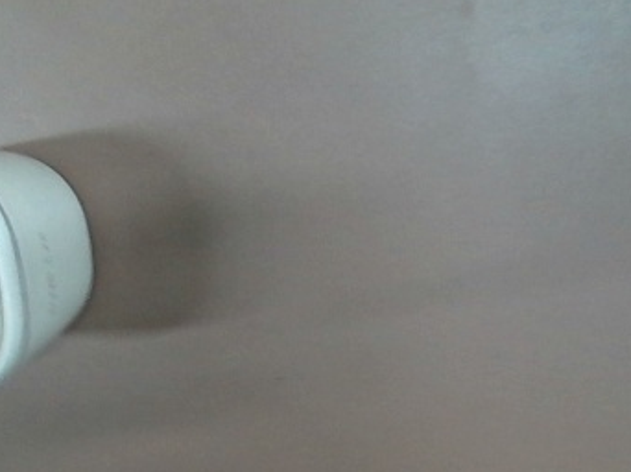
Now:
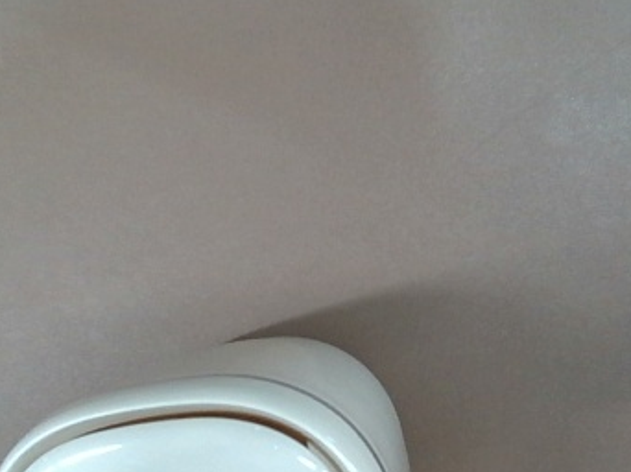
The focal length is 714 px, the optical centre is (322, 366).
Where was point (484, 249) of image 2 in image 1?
[158, 117]
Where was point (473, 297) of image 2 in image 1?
[150, 149]
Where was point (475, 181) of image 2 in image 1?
[154, 68]
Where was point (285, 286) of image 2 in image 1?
[24, 123]
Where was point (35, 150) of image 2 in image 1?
out of view
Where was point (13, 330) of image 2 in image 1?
out of view
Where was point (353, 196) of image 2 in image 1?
[73, 65]
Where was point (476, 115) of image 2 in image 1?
[157, 21]
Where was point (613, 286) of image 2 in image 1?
[239, 154]
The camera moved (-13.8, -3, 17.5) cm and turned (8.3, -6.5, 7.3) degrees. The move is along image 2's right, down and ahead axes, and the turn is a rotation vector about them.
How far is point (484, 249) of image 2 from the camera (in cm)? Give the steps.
Match in image 1: (158, 117)
Lens distortion: small
With the camera's turn undone = (158, 117) rotated by (-8.3, 6.5, -7.3) degrees = (224, 248)
Disparity in x = 224 - 484 = -260 px
Pixels from centre = 224 - 322 = -98 px
Depth = (focal length * move right - pixels from centre * move ahead) / disparity = (714 * (-13.8) - (-98) * 17.5) / (-260) = (-9853.2 - (-1715)) / (-260) = -8138.2 / (-260) = 31.3 cm
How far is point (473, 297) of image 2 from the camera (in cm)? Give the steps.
Match in image 1: (150, 149)
Lens distortion: small
With the camera's turn undone = (150, 149) rotated by (-8.3, 6.5, -7.3) degrees = (219, 278)
Disparity in x = 219 - 473 = -254 px
Pixels from centre = 219 - 322 = -103 px
Depth = (focal length * move right - pixels from centre * move ahead) / disparity = (714 * (-13.8) - (-103) * 17.5) / (-254) = (-9853.2 - (-1802.5)) / (-254) = -8050.7 / (-254) = 31.7 cm
